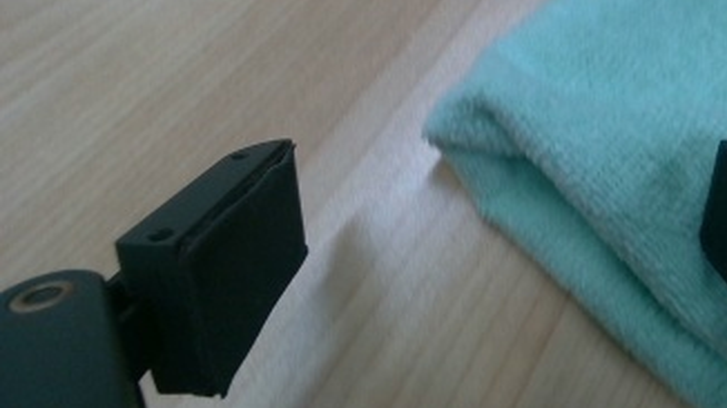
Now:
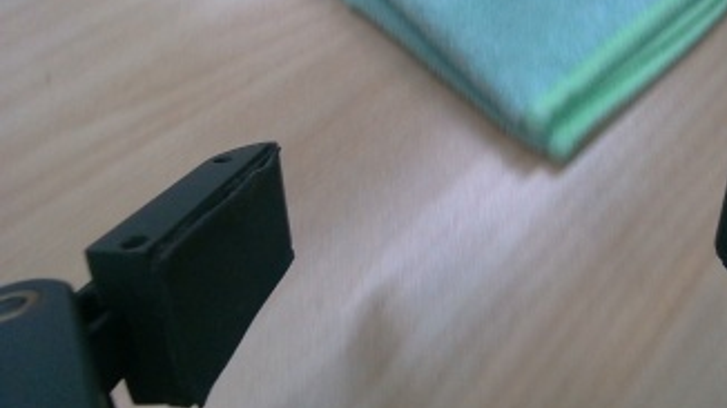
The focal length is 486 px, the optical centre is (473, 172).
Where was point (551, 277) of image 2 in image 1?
[394, 315]
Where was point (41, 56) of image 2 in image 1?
out of view
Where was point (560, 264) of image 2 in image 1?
[404, 296]
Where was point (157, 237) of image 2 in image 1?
on the gripper
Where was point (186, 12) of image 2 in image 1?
out of view
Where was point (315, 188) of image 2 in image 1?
[81, 252]
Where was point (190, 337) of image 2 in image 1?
on the gripper
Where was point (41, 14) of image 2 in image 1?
out of view
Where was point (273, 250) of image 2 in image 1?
on the gripper
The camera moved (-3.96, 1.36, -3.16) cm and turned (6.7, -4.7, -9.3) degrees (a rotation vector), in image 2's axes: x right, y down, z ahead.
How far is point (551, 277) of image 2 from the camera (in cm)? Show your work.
In image 1: (394, 315)
Lens distortion: small
With the camera's turn undone = (394, 315) rotated by (-6.7, 4.7, 9.3) degrees = (405, 365)
Parallax in x = 405 - 551 = -146 px
Pixels from centre = 405 - 473 = -68 px
Depth = (focal length * move right - pixels from centre * move ahead) / parallax = (486 * (-3.96) - (-68) * (-3.16)) / (-146) = (-1924.56 - 214.88) / (-146) = -2139.44 / (-146) = 14.7 cm
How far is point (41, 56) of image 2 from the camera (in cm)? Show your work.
In image 1: out of view, so can't triangulate
Estimated depth ~ 17.7 cm
